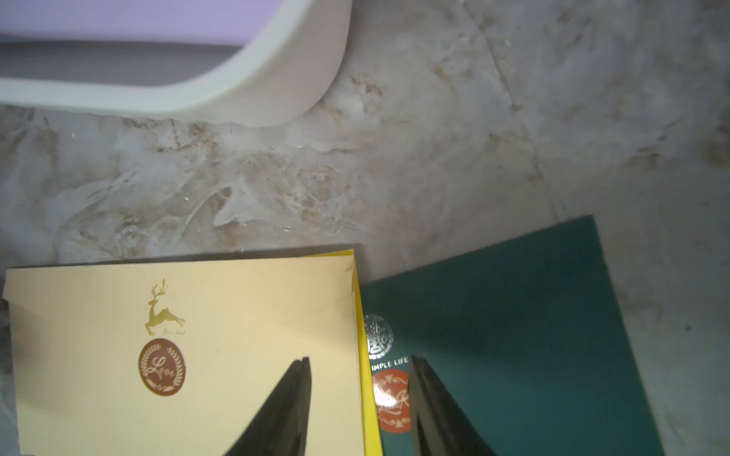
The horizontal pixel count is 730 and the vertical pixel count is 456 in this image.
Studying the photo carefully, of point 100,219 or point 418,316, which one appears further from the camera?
point 100,219

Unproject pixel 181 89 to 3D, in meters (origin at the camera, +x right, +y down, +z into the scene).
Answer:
(-0.045, -0.032, 0.064)

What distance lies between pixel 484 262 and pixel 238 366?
0.140 m

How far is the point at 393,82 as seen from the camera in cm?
11.9

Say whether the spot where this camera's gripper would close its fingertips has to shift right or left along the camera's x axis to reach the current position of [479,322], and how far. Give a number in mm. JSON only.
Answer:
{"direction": "right", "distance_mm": 57}

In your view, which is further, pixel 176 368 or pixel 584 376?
pixel 176 368

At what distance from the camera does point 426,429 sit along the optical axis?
0.252 feet

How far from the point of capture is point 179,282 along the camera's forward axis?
0.470 feet

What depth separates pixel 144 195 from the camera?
0.466 feet

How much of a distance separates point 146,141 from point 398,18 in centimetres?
14.2

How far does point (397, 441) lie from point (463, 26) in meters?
0.187

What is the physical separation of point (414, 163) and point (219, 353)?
0.466 feet

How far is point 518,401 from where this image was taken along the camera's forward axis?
0.124 m

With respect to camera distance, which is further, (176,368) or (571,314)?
(176,368)

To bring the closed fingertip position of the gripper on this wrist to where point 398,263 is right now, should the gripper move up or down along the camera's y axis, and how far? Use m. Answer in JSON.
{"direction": "up", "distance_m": 0.033}

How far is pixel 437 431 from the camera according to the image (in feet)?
0.214

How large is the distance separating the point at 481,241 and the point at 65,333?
0.814 feet

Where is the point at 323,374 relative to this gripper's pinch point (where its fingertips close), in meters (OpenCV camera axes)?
(-0.019, 0.021, 0.038)

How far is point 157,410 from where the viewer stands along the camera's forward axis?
152 millimetres

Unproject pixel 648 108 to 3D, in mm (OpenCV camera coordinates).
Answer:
(121, -46, 107)

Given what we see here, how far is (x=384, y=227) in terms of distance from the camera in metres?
0.126

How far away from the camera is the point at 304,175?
129mm

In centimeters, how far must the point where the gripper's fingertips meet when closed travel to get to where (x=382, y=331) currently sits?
3.7

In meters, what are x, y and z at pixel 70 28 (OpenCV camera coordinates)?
(-0.152, -0.097, 0.134)

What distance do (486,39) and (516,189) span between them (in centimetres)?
6.3
